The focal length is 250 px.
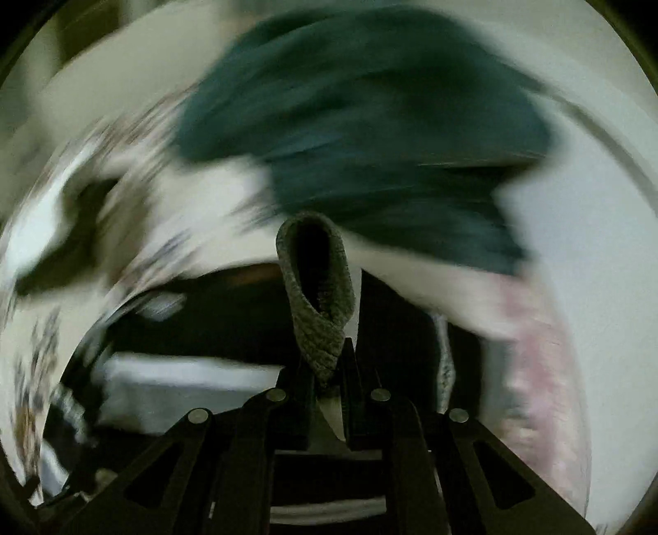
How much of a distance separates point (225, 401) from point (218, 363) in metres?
0.036

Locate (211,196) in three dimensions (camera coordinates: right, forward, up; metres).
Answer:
(-0.151, 0.314, 0.121)

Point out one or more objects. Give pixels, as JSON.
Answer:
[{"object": "dark teal garment", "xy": [370, 136]}]

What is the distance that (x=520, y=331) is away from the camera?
0.244 metres

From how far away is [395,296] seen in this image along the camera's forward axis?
0.838 feet

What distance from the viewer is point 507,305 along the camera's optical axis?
25.8 centimetres

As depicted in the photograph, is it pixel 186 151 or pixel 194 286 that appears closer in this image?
pixel 194 286

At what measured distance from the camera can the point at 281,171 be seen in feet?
1.015

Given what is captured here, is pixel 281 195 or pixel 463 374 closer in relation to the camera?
pixel 463 374

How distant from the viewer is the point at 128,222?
0.960 ft

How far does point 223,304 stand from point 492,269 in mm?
327

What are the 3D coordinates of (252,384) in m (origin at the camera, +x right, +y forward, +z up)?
(-0.061, 0.209, -0.088)

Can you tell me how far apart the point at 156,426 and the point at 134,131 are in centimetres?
62.8

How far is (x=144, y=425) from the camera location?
0.576 feet

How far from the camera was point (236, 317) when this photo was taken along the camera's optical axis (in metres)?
0.239

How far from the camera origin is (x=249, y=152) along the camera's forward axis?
1.069 feet

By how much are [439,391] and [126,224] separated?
17.65 inches

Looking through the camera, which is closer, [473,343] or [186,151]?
[473,343]
